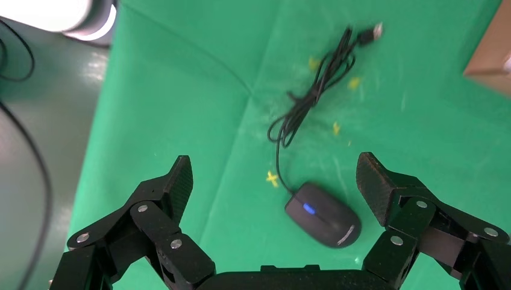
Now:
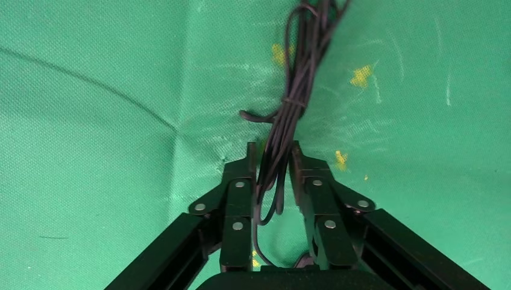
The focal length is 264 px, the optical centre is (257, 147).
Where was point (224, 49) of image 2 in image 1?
[284, 55]
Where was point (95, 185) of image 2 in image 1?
[202, 114]
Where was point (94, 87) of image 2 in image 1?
[217, 63]
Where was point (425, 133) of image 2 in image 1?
[387, 123]
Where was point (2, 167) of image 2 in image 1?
[162, 94]
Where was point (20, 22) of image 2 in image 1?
[194, 27]
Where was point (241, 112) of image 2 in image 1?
[286, 91]
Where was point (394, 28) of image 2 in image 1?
[375, 60]
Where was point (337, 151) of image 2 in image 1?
[335, 122]
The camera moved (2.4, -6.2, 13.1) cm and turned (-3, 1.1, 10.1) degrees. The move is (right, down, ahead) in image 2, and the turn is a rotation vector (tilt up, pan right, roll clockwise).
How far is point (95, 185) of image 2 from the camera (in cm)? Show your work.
Same point in image 1: (202, 114)
Lens distortion: small
Corrected for the turn = (202, 114) rotated by (3, -1.1, -10.1) degrees = (190, 111)
Disparity in x = 190 − 95 = 95 px
Pixels from centre = 190 − 257 = -67 px
Depth = (focal length × move right − pixels from centre × move ahead) / disparity = (264 × 2.4 − (-67) × 13.1) / 95 = (633.6 − (-877.7)) / 95 = 1511.3 / 95 = 15.9 cm
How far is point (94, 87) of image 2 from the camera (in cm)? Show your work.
Same point in image 1: (217, 63)
Lens distortion: small
Corrected for the turn = (217, 63) rotated by (3, -1.1, -10.1) degrees = (195, 56)
Disparity in x = 195 − 94 = 101 px
Pixels from centre = 195 − 257 = -62 px
Depth = (focal length × move right − pixels from centre × move ahead) / disparity = (264 × 2.4 − (-62) × 13.1) / 101 = (633.6 − (-812.2)) / 101 = 1445.8 / 101 = 14.3 cm
